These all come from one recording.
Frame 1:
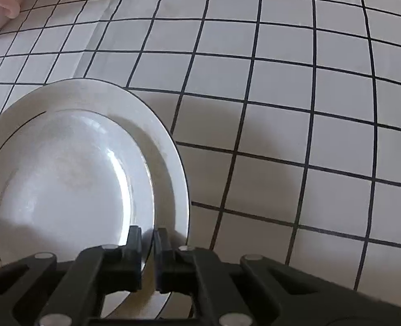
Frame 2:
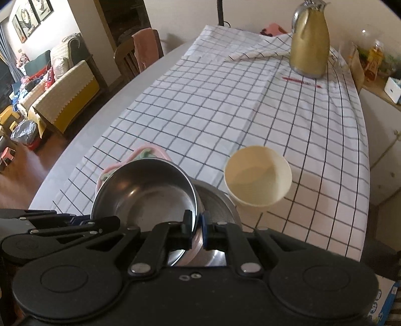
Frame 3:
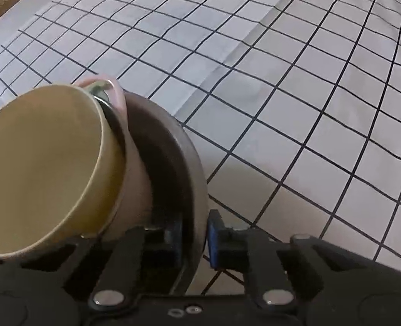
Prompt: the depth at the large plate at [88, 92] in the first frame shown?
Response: 18.8 centimetres.

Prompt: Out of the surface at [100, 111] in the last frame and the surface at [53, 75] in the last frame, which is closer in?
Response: The surface at [100, 111] in the last frame.

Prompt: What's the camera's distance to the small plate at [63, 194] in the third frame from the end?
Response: 18.5 centimetres.

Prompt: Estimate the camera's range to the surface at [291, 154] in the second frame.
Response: 36.9 centimetres.

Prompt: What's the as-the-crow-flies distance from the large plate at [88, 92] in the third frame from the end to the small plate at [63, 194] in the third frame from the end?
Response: 7.0 centimetres.

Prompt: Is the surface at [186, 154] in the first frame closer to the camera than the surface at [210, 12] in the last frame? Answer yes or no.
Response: Yes.

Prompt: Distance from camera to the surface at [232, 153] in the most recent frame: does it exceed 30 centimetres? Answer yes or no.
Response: No.

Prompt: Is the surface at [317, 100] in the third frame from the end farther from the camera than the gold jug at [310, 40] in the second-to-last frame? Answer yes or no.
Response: No.

